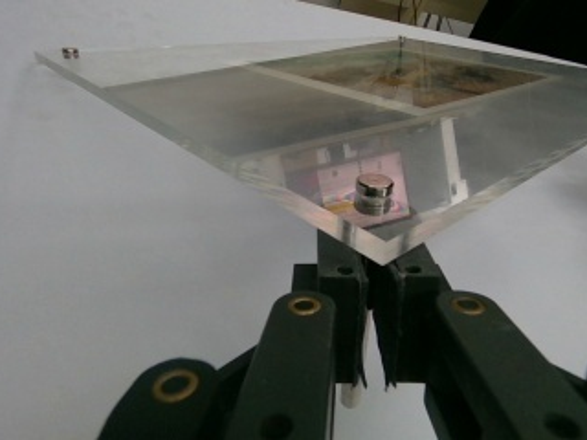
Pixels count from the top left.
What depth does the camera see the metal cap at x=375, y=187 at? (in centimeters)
Around 8.9 cm
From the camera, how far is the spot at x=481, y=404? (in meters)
Around 0.053 m
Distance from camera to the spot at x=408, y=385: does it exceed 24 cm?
No
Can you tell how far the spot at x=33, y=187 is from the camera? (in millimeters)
Around 177 mm
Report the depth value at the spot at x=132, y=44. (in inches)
Around 10.7 in
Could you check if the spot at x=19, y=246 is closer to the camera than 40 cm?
Yes
